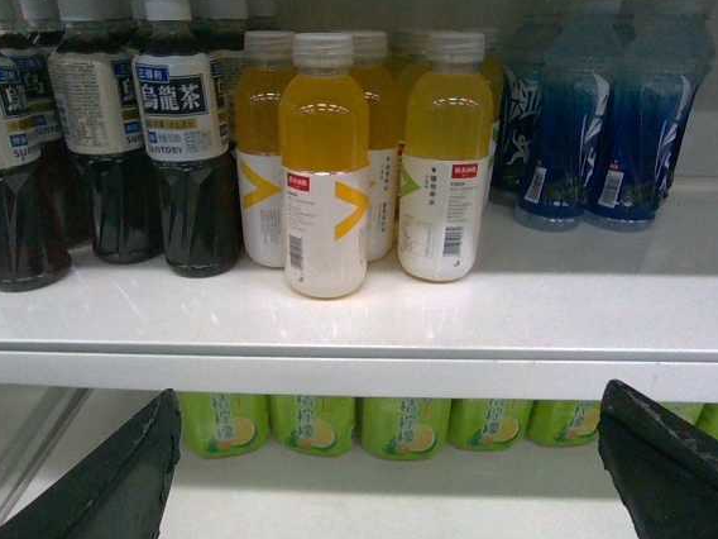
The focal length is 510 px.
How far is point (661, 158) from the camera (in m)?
0.487
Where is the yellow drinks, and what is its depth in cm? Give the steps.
Location: (325, 163)
Edge pixels: (324, 33), (324, 297)
Span in pixels = 297 - 33 = 264 px
Physical span ≈ 18.3 cm
Depth = focal length × physical span / span in pixels = 510 × 18.3 / 264 = 35.4 cm
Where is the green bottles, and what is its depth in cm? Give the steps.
Location: (401, 421)
Edge pixels: (360, 428), (446, 428)
Span in pixels = 446 - 360 = 86 px
Physical span ≈ 9.6 cm
Depth = focal length × physical span / span in pixels = 510 × 9.6 / 86 = 56.9 cm
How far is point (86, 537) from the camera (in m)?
0.069
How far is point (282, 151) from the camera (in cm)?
35.3
